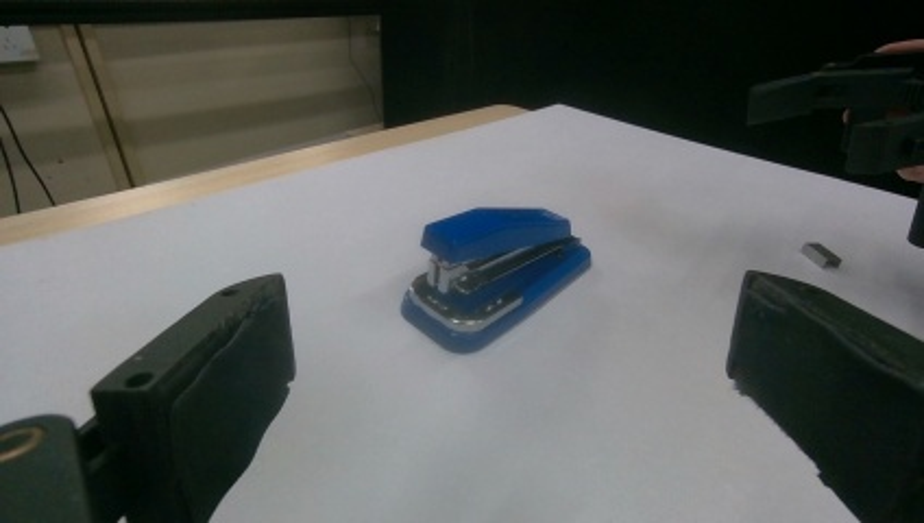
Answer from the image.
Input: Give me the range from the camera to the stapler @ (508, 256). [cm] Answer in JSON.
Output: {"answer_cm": 27.9}
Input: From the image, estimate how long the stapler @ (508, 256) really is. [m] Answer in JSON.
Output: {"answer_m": 0.109}
